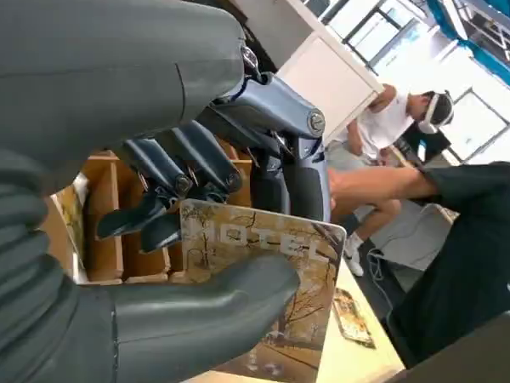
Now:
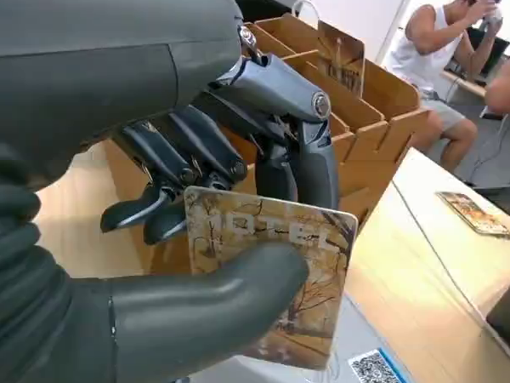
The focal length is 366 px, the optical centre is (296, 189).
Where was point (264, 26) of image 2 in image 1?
hidden
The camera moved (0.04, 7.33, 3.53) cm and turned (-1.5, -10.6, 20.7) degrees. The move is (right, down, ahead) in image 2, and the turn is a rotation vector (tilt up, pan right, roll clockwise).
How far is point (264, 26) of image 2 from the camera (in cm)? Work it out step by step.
Match in image 1: hidden, so can't triangulate
Depth ≈ 33.4 cm
